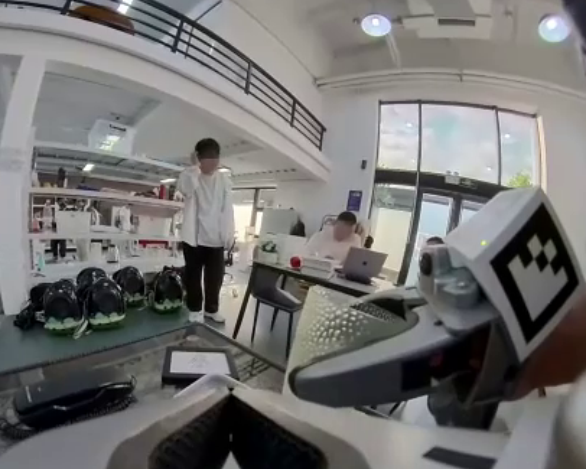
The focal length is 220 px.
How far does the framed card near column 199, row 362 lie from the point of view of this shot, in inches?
14.4 in
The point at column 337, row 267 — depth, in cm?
161.6 cm
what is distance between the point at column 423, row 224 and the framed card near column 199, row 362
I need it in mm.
4891 mm
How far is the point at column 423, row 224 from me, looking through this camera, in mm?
4354 mm
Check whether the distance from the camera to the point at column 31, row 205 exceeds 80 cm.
Yep
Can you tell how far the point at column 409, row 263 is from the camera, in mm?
4335 mm
